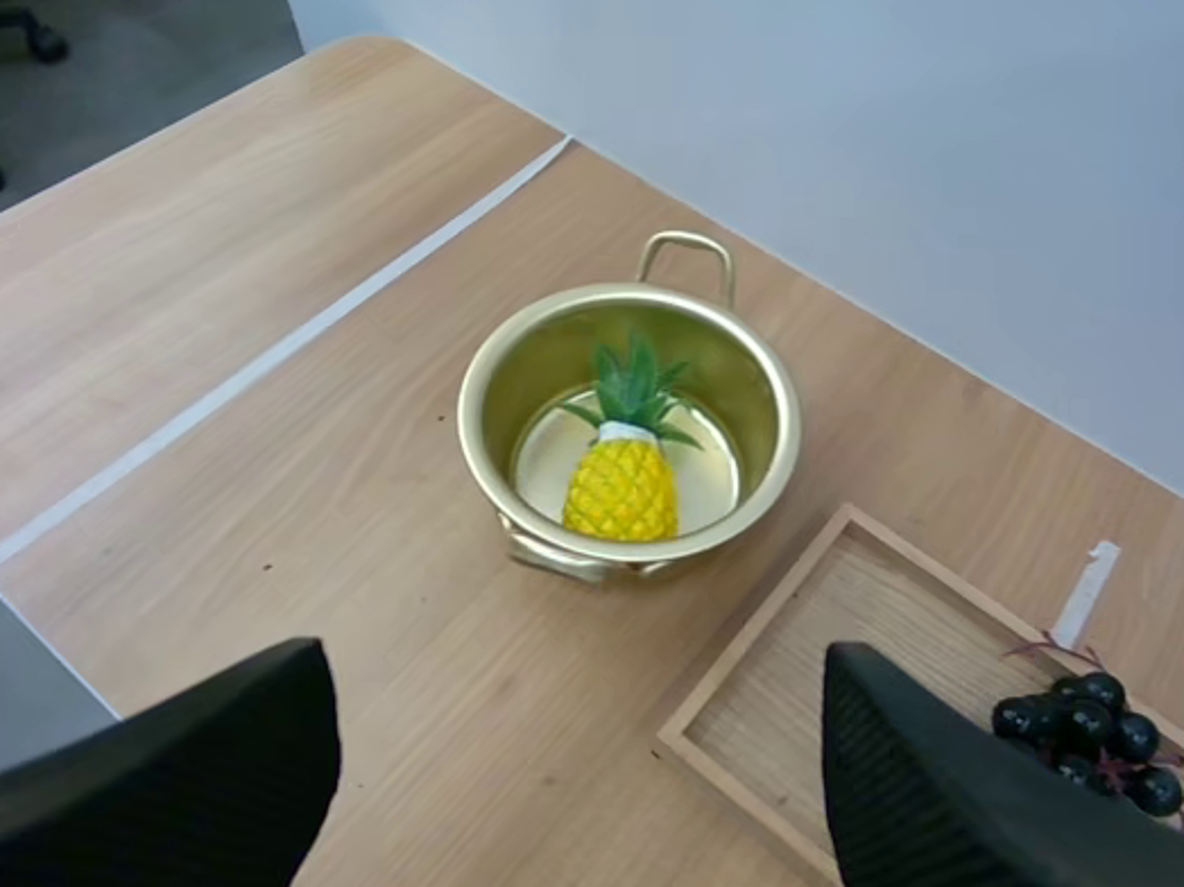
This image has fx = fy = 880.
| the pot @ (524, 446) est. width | 161 mm |
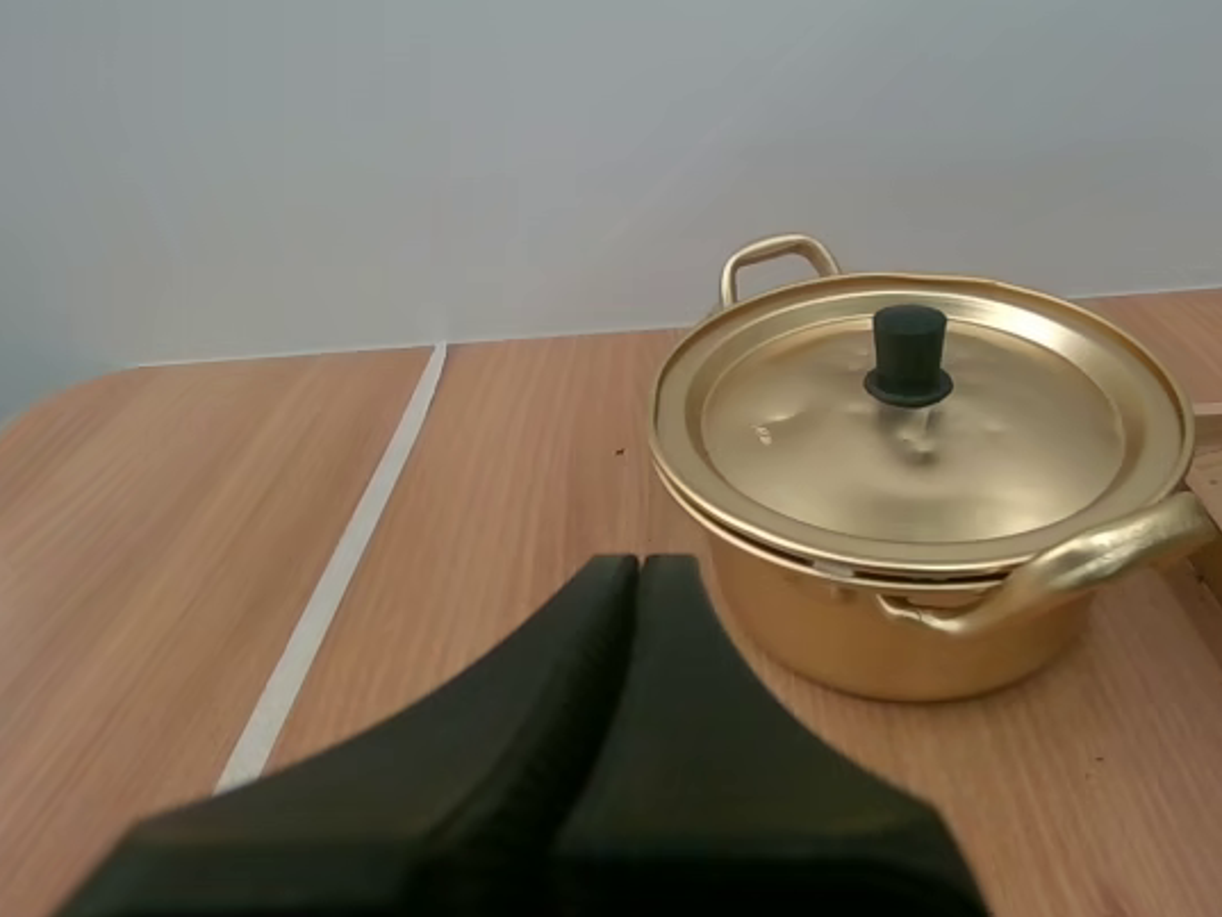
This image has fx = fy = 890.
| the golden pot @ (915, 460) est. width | 155 mm |
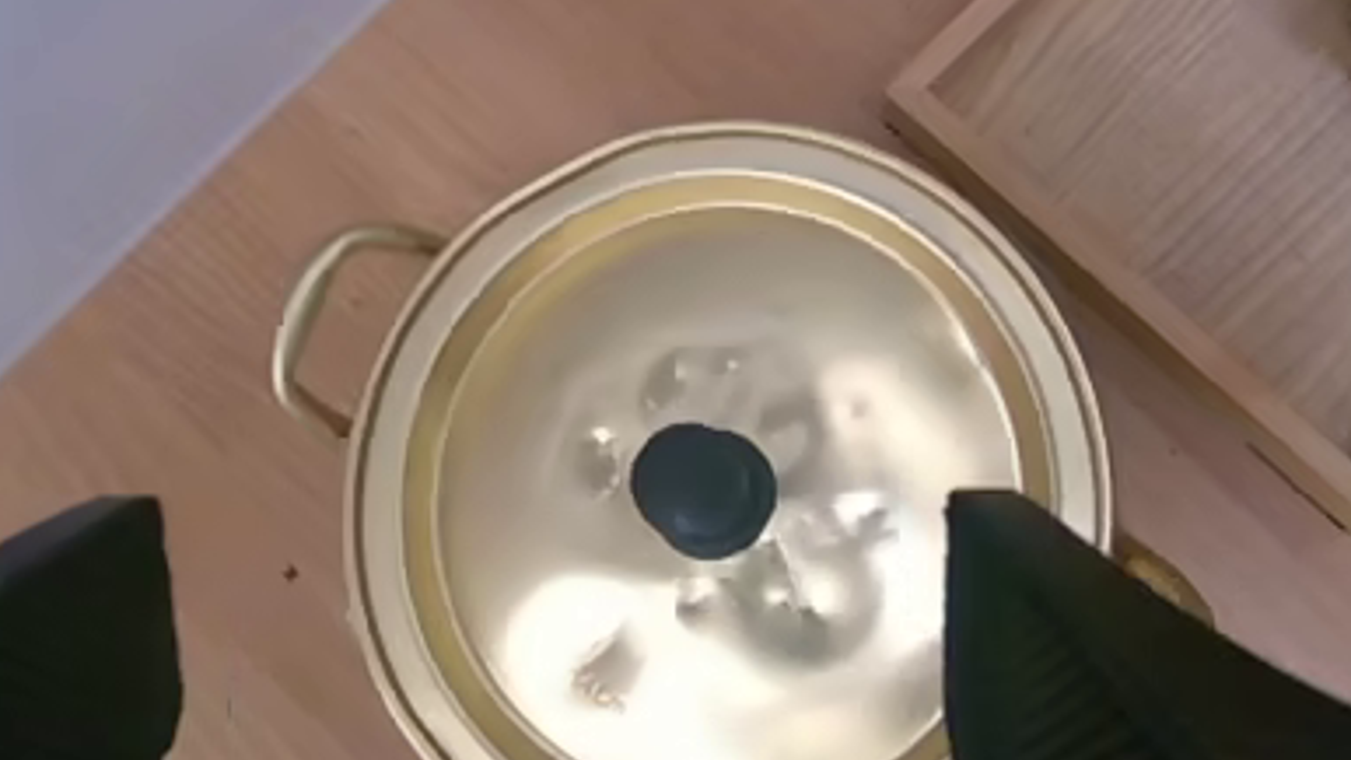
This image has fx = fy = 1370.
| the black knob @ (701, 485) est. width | 24 mm |
